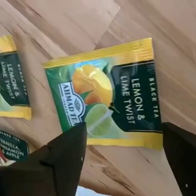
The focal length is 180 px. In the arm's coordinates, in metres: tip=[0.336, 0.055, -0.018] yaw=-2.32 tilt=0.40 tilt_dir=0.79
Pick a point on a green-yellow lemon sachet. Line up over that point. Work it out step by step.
Green-yellow lemon sachet: pixel (106, 92)
Spot straight below the gripper: (130, 127)
Offset right in the image ≈ -0.016 m
Offset up in the image ≈ 0.021 m
Image right, in the arm's axes = (cos(yaw), sin(yaw)) = (cos(-2.32), sin(-2.32)) = (-0.681, -0.732)
Image up, in the arm's axes = (-sin(yaw), cos(yaw)) = (0.732, -0.681)
Move = offset right × image right + offset up × image up = -0.016 × (-0.681, -0.732) + 0.021 × (0.732, -0.681) = (0.026, -0.003) m
New position = tip + move = (0.336, 0.055) + (0.026, -0.003) = (0.362, 0.052) m
Distance to move = √(0.026² + (-0.003)²) = 0.026 m
Lined up already (within 0.02 m)? 0.026 ≥ 0.02, so no
